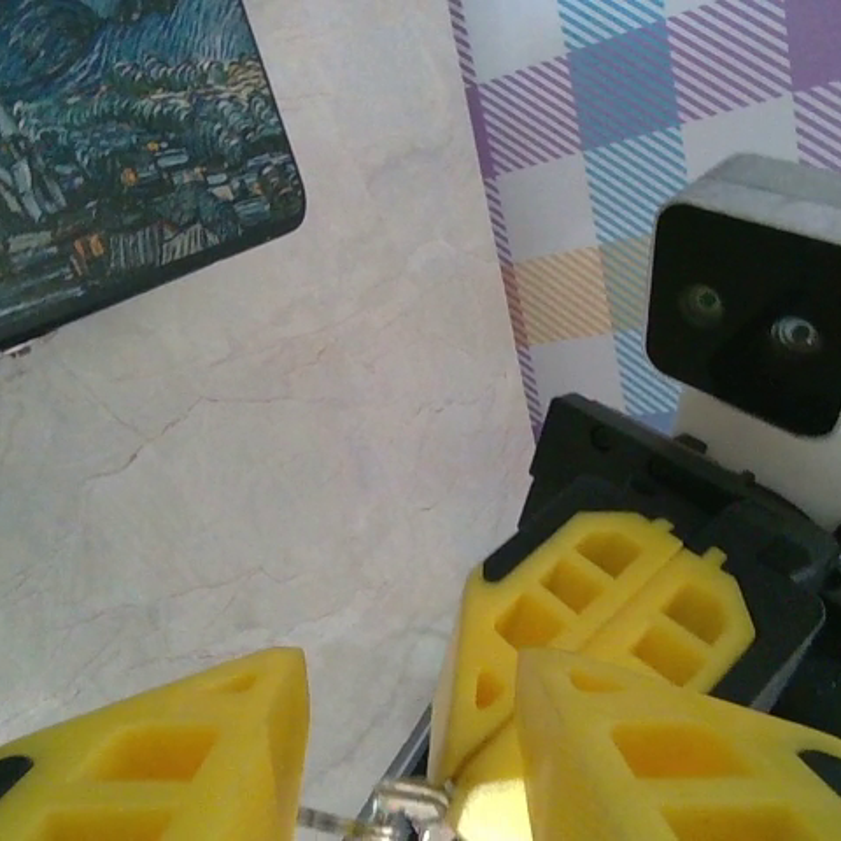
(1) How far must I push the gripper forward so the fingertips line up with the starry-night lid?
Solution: 10.4 cm
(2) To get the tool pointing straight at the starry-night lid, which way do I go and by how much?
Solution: 8.1 cm to the left, then 5.8 cm up
